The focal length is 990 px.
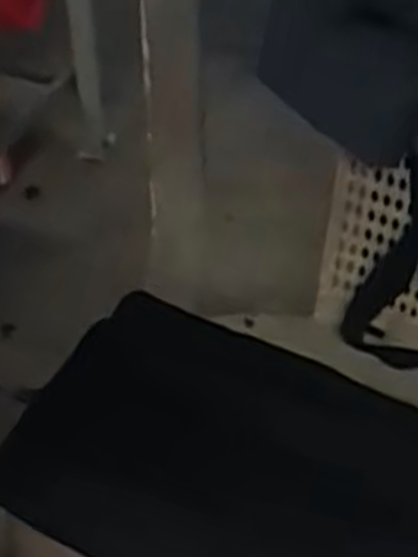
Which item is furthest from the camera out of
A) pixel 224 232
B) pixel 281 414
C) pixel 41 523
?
pixel 224 232

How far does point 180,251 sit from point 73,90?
0.48m

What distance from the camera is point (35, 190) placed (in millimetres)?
1901

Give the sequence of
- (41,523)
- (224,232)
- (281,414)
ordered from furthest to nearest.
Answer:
(224,232) → (281,414) → (41,523)

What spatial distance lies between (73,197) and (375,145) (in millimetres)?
1131

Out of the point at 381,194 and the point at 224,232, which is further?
the point at 224,232

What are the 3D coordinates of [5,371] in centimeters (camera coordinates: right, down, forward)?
(-36.8, 16.7, 177.4)

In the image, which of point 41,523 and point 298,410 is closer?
point 41,523

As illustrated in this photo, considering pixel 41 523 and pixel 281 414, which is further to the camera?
pixel 281 414

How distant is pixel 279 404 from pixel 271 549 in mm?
146

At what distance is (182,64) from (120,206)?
1.00 m

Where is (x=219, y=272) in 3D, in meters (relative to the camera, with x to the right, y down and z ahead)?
(0.018, -0.009, 1.817)

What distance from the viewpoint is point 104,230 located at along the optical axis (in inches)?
72.65

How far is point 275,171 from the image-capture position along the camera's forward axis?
1666 millimetres

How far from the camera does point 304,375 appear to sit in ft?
2.79

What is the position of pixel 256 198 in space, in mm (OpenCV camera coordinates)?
(81, -134, 1714)

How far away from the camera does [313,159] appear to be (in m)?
1.60

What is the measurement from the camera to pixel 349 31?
80.9 centimetres

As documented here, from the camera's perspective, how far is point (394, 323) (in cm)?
90.2

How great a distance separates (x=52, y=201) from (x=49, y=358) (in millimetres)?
325

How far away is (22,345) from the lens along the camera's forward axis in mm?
1751

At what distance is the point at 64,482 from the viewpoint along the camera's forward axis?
782mm

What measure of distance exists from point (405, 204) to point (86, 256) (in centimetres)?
108.2
